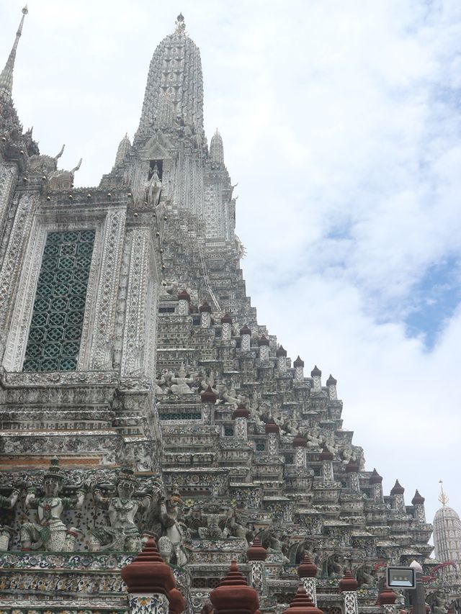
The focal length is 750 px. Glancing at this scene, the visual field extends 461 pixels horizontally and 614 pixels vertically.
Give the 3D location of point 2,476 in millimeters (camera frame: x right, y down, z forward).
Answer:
(-3698, 2757, 12086)

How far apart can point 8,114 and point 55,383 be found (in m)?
7.93

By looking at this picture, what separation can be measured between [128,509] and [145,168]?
3720cm

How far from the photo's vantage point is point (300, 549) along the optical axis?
72.5 feet

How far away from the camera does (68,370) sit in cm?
1580

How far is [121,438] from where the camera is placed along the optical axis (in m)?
13.8

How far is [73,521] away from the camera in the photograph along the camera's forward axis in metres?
11.6

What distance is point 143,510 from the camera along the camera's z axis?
460 inches

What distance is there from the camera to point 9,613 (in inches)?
342

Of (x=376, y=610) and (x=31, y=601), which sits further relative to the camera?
(x=376, y=610)

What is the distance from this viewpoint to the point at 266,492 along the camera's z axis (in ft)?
77.0

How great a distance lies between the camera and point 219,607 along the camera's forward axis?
8.67 meters

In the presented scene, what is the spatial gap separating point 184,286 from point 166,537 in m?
24.9

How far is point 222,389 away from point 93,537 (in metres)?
16.8

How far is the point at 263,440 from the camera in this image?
85.4 ft

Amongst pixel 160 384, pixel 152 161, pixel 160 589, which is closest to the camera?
pixel 160 589

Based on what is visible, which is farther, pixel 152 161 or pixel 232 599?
pixel 152 161

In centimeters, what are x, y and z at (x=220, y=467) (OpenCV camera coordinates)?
(-30, 457, 2120)

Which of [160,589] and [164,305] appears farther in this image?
[164,305]

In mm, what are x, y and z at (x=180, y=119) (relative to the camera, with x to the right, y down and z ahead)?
(-3387, -12718, 50406)

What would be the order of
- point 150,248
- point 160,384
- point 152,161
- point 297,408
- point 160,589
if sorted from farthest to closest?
point 152,161
point 297,408
point 160,384
point 150,248
point 160,589

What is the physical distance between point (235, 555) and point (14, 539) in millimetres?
6824

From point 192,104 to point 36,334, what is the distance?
39.2 metres
